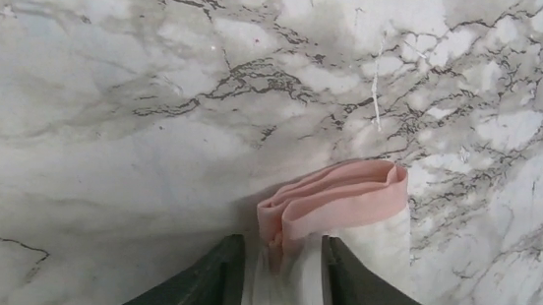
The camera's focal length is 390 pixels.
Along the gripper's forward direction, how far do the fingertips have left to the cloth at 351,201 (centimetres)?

1.6

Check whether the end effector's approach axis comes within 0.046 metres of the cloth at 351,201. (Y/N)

Y.

